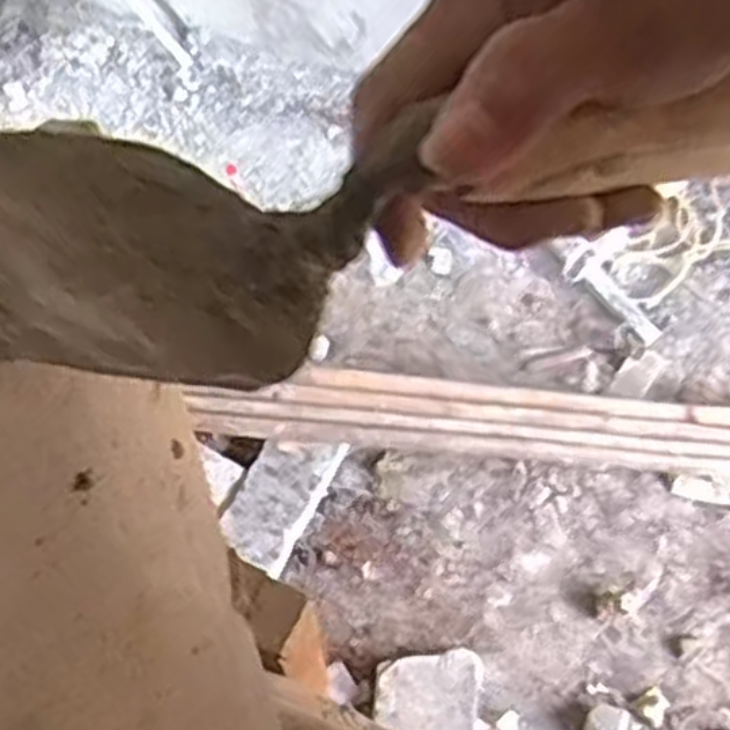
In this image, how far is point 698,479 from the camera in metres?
2.767

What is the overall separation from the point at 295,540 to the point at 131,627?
2327 mm

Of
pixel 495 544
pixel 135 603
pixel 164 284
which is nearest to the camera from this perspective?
pixel 164 284

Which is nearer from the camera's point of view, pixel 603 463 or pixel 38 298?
pixel 38 298

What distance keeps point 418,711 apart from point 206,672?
2.214m

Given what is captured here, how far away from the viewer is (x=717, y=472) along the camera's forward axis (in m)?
2.770

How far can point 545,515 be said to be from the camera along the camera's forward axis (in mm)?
2781

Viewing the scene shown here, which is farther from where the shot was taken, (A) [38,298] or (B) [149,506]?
(B) [149,506]

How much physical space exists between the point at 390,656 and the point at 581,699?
482mm

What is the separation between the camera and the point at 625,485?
109.82 inches

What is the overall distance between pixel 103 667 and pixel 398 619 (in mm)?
2385

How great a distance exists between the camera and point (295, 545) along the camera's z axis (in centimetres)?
258.6

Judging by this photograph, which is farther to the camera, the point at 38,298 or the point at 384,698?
the point at 384,698

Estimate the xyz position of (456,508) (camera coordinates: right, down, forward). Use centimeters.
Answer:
(24.2, 39.1, 277.1)

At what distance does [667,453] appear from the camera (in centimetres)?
275.7

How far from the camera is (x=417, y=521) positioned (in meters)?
2.740

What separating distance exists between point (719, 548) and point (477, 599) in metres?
0.647

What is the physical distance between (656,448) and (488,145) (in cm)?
261.7

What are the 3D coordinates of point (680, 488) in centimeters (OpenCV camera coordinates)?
(82.5, 33.5, 277.8)

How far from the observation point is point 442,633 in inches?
100.64

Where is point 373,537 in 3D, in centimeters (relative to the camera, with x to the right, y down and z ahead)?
(2.2, 45.4, 267.6)

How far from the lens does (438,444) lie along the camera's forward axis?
8.753ft

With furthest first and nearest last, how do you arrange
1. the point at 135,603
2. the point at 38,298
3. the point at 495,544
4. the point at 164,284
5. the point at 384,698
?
the point at 495,544, the point at 384,698, the point at 135,603, the point at 164,284, the point at 38,298
